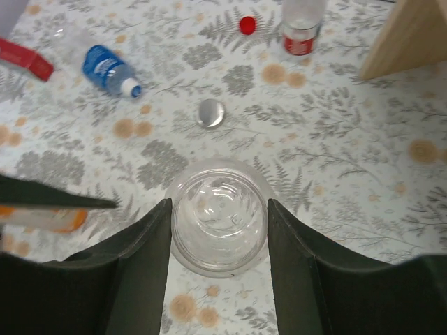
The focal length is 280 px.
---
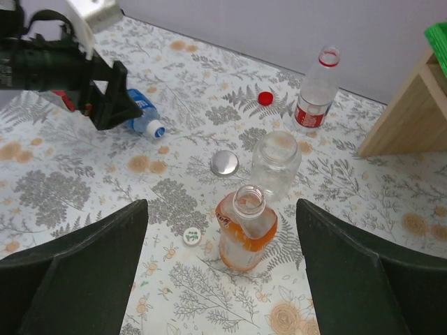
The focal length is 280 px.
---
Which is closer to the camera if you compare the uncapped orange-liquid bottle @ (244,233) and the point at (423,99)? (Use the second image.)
The nearer one is the uncapped orange-liquid bottle @ (244,233).
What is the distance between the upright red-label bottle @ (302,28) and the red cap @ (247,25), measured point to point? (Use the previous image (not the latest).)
The distance is about 0.140 m.
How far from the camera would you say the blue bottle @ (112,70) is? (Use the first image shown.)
It's about 0.470 m away.
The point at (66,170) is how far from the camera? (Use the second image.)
I'd estimate 0.529 m.
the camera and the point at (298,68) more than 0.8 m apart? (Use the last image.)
no
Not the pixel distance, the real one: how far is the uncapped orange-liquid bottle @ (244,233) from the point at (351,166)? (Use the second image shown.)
Straight line: 0.320 m.
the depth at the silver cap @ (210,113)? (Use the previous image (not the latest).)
Somewhere near 0.475 m.
